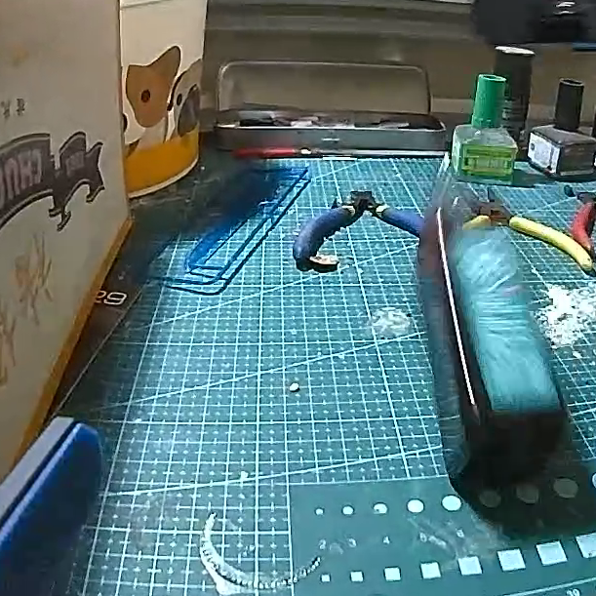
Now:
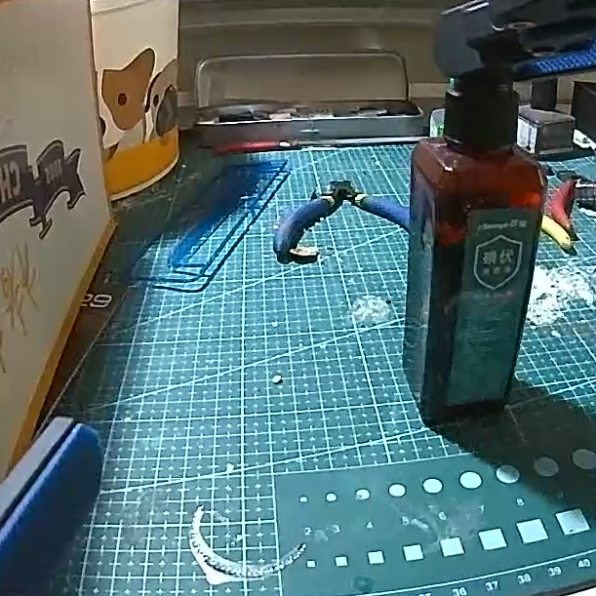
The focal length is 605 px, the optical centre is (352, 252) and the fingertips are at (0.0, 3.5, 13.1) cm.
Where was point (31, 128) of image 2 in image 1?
[55, 116]
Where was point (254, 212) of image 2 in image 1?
[273, 217]
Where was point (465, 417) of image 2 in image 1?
[486, 434]
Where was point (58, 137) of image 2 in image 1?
[81, 128]
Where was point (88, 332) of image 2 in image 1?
[100, 329]
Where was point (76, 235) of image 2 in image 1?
[93, 230]
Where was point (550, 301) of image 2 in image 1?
[571, 322]
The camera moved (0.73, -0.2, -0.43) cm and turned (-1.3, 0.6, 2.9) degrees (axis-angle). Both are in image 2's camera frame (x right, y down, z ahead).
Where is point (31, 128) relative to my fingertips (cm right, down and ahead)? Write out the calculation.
Same point in image 1: (55, 116)
Lens distortion: too large to triangulate
Depth ≈ 21.0 cm
Right of the camera ≈ -12.6 cm
Down from the camera ≈ -4.9 cm
From the fingertips = (right, down, depth) − fingertips = (-12.6, -4.9, 21.0) − (0.0, 3.5, 13.1) = (-12.6, -8.4, 7.9) cm
Between the fingers? no
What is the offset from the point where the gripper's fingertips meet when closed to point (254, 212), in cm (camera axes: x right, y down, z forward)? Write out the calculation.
Same point in image 1: (273, 217)
Lens distortion: too large to triangulate
Depth ≈ 36.6 cm
Right of the camera = (x − centre x) × depth ÷ focal length = (254 − 352) × 36.6 ÷ 605 = -5.9 cm
Down from the camera = (y − centre y) × depth ÷ focal length = (212 − 252) × 36.6 ÷ 605 = -2.4 cm
From the fingertips = (right, down, depth) − fingertips = (-5.9, -2.4, 36.6) − (0.0, 3.5, 13.1) = (-5.9, -5.9, 23.5) cm
Between the fingers? no
